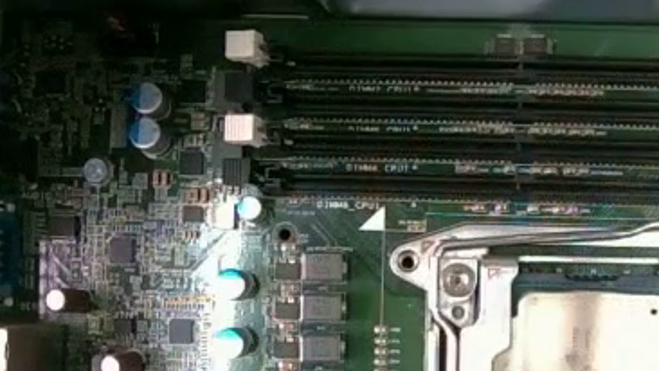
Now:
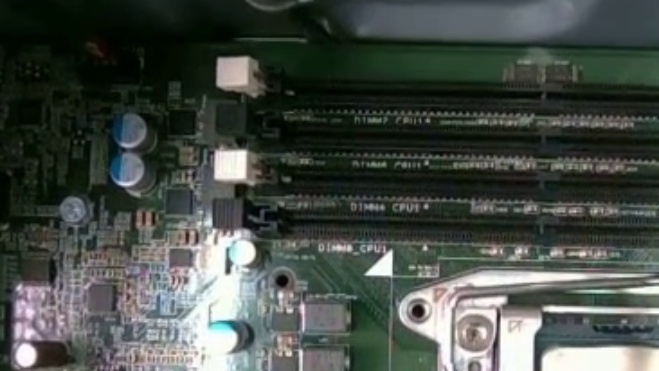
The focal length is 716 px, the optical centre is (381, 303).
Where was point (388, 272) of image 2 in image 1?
[380, 227]
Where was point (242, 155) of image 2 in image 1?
[248, 119]
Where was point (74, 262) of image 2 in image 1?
[97, 218]
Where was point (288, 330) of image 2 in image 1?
[291, 279]
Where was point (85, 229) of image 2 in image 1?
[106, 188]
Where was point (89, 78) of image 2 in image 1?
[108, 51]
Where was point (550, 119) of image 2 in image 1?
[527, 88]
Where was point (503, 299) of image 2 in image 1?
[483, 250]
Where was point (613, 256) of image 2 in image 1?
[583, 212]
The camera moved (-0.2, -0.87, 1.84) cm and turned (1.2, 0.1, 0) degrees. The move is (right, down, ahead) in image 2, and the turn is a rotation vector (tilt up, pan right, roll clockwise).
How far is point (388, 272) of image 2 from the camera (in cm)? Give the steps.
Match in image 1: (380, 227)
Lens distortion: small
With the camera's turn undone = (380, 227) rotated by (-1.2, -0.1, 0) degrees = (379, 242)
Parallax in y = 242 - 272 = -30 px
Pixels from centre = 242 - 303 = -61 px
Depth = (focal length * move down - pixels from centre * move ahead) / parallax = (716 * (-0.87) - (-61) * 1.84) / (-30) = (-622.92 - (-112.24)) / (-30) = -510.68 / (-30) = 17.0 cm
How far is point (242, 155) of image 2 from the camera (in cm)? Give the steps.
Match in image 1: (248, 119)
Lens distortion: small
With the camera's turn undone = (248, 119) rotated by (-1.2, -0.1, 0) degrees = (247, 135)
Parallax in y = 135 - 155 = -20 px
Pixels from centre = 135 - 303 = -168 px
Depth = (focal length * move down - pixels from centre * move ahead) / parallax = (716 * (-0.87) - (-168) * 1.84) / (-20) = (-622.92 - (-309.12)) / (-20) = -313.8 / (-20) = 15.7 cm
